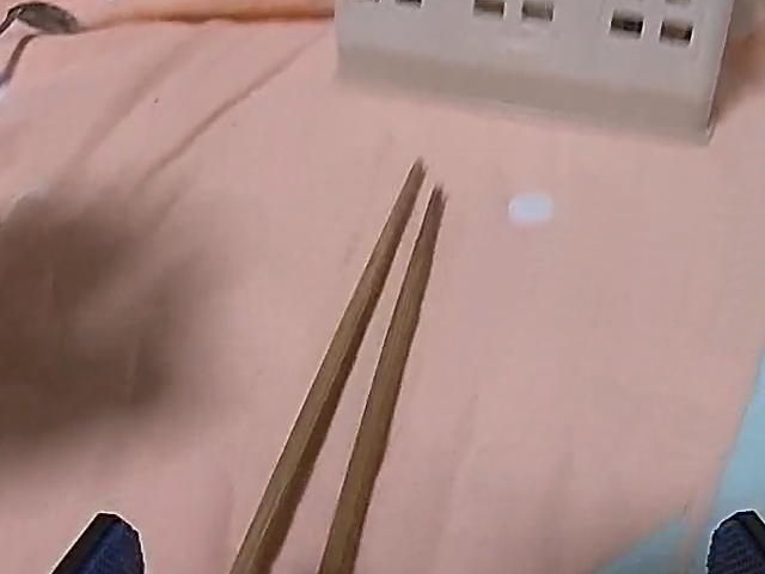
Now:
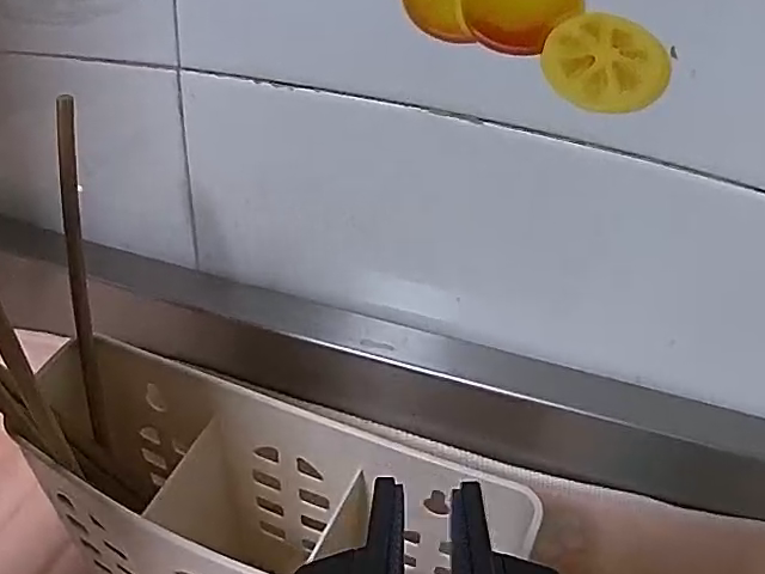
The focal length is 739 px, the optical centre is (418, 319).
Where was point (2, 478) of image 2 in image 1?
[211, 39]
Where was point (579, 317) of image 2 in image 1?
out of view
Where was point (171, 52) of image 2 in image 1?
out of view
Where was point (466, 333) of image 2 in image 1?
out of view
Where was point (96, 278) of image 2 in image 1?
out of view
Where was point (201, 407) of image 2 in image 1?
out of view
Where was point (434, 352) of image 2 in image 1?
out of view
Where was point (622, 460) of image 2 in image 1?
out of view
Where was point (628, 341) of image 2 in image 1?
out of view
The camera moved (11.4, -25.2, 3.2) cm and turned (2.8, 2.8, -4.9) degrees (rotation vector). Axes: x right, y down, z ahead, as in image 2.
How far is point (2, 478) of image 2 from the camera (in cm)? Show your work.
Match in image 1: (211, 39)
Lens distortion: too large to triangulate
Depth ~ 37.7 cm
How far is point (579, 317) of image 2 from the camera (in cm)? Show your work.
Match in image 1: out of view, so can't triangulate
Depth ~ 31.4 cm
